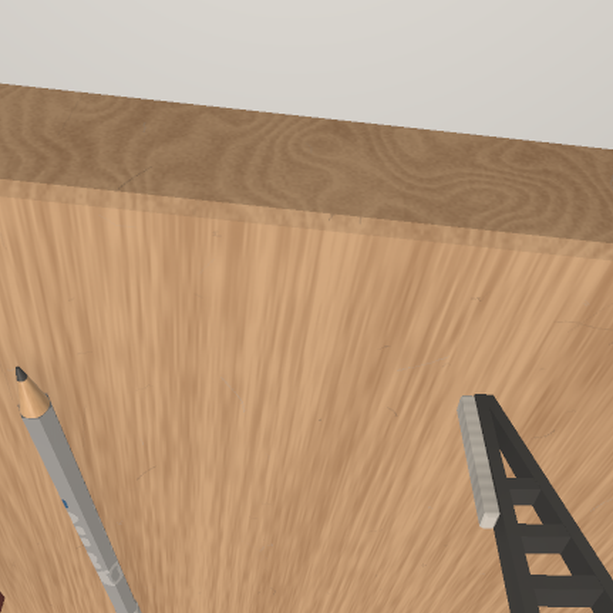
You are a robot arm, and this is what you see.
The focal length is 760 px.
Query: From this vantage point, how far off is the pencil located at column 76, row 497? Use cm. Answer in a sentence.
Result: The camera is 18.3 centimetres from the pencil located at column 76, row 497.
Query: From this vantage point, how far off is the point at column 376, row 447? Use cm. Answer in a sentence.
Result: The camera is 17.3 centimetres from the point at column 376, row 447.
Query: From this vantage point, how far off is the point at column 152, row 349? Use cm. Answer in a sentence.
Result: The camera is 14.8 centimetres from the point at column 152, row 349.
